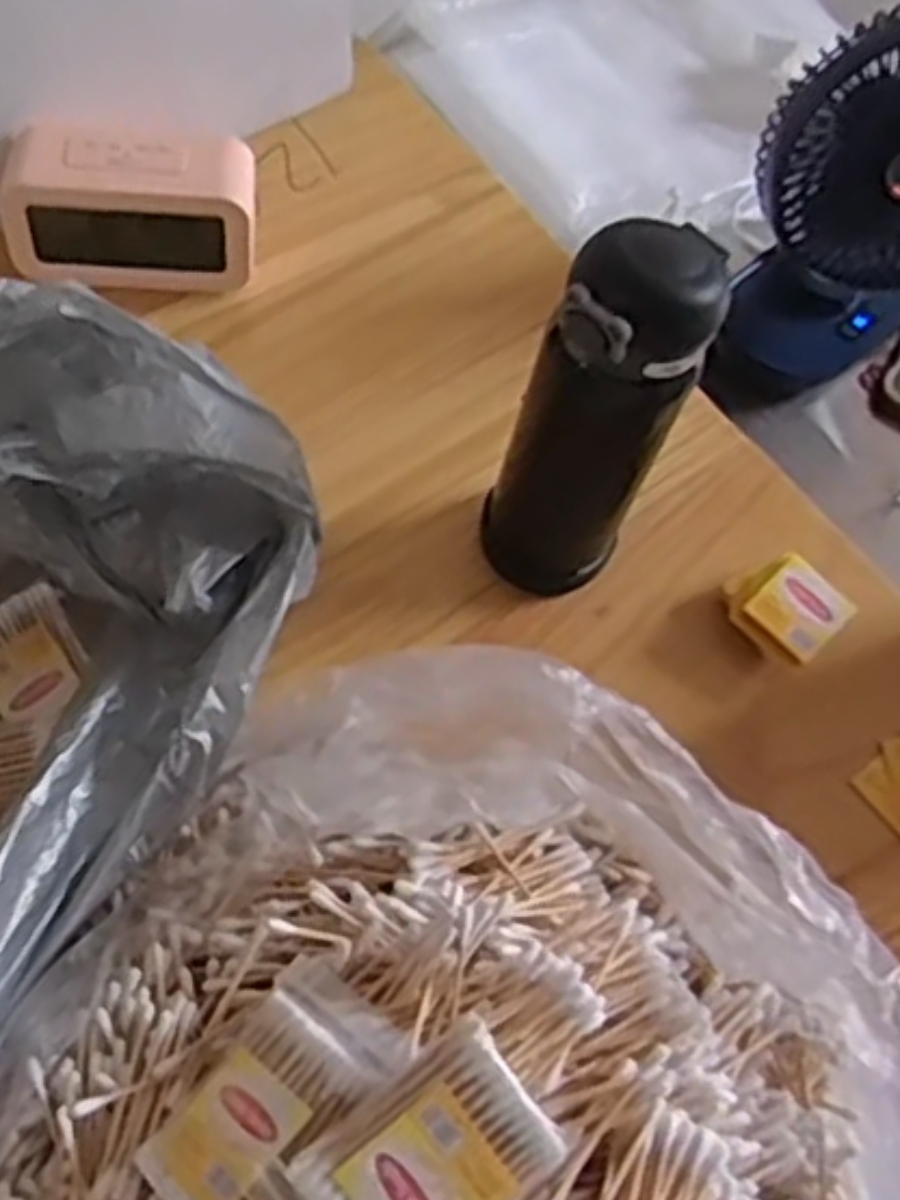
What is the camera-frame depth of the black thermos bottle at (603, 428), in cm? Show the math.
Opposite edges: (673, 222), (518, 589)
Physical span parallel to the image plane ≈ 18.2 cm
Span in pixels = sqrt((673 - 518)^2 + (589 - 222)^2) = 398 px
Focal length ≈ 1230 px
Distance = focal length * physical span / span in pixels = 1230 * 18.2 / 398 = 56.2 cm
